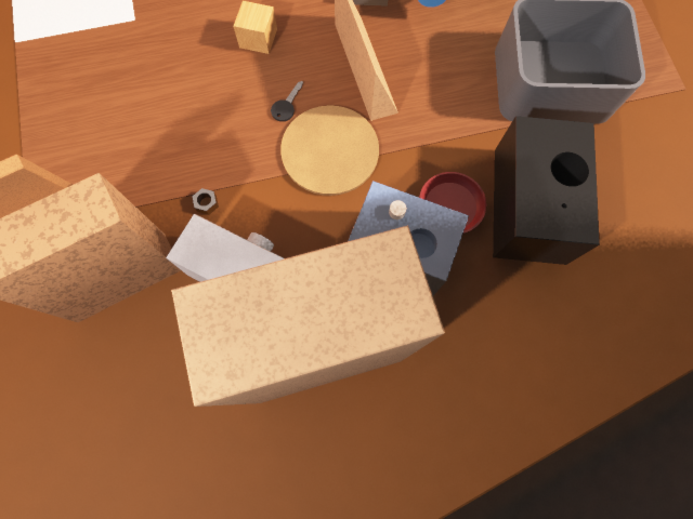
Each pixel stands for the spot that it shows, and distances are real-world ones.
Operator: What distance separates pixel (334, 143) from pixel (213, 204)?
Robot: 12 centimeters
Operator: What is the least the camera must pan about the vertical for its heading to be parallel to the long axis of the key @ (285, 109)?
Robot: 19 deg
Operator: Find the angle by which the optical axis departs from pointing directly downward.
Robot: 16 deg
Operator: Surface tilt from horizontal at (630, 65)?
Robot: 90 deg
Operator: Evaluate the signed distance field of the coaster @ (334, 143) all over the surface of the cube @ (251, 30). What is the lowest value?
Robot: 8 centimeters
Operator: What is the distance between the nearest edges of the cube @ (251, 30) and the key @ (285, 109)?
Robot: 5 centimeters
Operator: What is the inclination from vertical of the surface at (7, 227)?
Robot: 90 deg
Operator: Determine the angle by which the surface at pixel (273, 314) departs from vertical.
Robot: 90 deg
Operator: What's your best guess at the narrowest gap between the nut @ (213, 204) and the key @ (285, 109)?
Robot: 9 centimeters
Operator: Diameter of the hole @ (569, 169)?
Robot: 3 centimeters
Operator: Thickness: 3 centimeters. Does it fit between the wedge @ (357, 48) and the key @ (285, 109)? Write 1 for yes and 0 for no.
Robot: 1
